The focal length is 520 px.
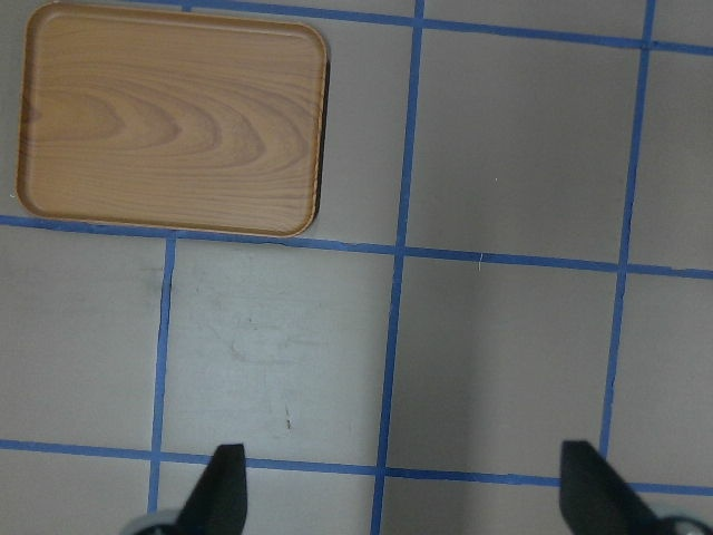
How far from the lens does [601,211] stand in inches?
21.70

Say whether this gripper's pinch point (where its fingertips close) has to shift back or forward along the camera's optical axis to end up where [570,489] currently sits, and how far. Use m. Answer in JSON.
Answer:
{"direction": "back", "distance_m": 0.021}

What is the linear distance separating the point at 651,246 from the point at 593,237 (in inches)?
2.53

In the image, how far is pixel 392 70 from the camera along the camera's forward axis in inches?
21.29

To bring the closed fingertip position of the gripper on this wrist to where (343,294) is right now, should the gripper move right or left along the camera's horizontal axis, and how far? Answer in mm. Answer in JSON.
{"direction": "left", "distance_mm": 31}

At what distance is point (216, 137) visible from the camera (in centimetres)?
53.8

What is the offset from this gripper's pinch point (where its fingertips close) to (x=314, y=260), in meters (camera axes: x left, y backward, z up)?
(0.061, -0.386, 0.065)

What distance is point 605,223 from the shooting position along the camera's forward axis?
0.552 m

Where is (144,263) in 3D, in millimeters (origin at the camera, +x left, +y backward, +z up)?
(228, -542, 3)

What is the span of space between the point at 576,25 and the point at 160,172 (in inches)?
18.26

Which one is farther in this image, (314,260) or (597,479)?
(314,260)

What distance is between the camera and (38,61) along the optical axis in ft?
1.736

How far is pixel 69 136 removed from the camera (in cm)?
53.3

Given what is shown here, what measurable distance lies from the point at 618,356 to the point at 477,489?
0.693 ft

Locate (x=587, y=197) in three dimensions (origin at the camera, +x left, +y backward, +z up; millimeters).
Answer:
(-242, -550, 73)

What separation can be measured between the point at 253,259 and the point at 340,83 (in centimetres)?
20.6

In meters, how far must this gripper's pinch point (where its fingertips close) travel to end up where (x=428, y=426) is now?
0.416

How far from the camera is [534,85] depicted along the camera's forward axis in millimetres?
545

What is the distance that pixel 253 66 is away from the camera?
53.6cm

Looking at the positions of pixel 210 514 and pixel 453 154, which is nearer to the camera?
pixel 210 514

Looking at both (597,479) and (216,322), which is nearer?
(597,479)

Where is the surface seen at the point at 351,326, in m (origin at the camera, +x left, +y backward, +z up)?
(0.011, -0.550, -0.064)

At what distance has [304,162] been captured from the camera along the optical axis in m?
0.541

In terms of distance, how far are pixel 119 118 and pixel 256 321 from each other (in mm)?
254

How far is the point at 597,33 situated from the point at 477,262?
27.3 centimetres
